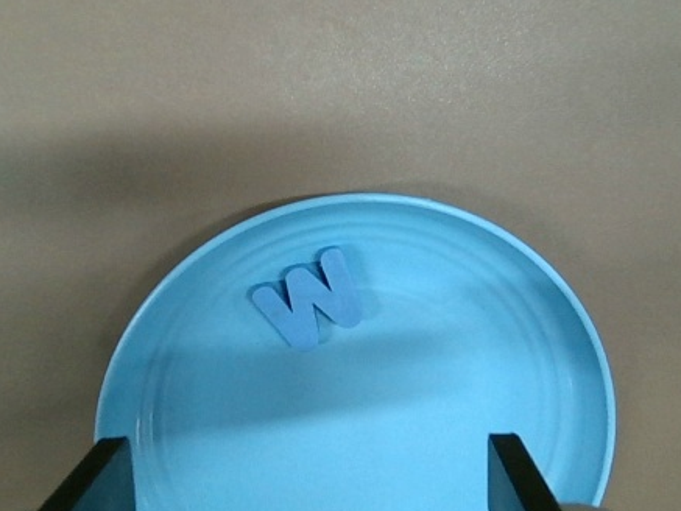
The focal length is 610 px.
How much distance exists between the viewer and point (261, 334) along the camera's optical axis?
0.239 m

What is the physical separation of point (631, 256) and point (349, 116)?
13.0 cm

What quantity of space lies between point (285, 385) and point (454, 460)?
78 millimetres

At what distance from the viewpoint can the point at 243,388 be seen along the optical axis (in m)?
0.244

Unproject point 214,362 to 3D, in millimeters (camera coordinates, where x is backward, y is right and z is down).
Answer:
(-240, -49, 42)

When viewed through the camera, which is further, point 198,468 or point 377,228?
point 198,468

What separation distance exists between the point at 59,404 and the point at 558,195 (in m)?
0.216

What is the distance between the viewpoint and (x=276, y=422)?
0.813ft

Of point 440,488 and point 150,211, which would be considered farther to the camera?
point 440,488

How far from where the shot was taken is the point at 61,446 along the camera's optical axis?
248mm

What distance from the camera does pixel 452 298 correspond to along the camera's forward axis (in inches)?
9.45

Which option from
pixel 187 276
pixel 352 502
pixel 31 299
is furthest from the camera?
pixel 352 502

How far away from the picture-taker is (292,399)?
9.68 inches

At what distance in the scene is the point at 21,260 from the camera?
0.756 feet

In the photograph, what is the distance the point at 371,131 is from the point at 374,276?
56 millimetres

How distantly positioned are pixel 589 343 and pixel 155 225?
6.71 inches

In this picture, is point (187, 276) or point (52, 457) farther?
point (52, 457)

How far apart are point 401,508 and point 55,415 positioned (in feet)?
0.482

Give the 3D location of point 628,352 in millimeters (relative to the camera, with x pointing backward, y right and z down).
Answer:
(-255, 122, 41)

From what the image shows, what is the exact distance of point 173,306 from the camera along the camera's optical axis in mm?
222

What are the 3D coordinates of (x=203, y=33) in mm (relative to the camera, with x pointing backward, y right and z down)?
(-216, -50, -81)

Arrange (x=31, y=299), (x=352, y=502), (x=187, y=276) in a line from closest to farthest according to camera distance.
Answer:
(x=187, y=276) < (x=31, y=299) < (x=352, y=502)

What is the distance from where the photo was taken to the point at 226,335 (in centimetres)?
23.8
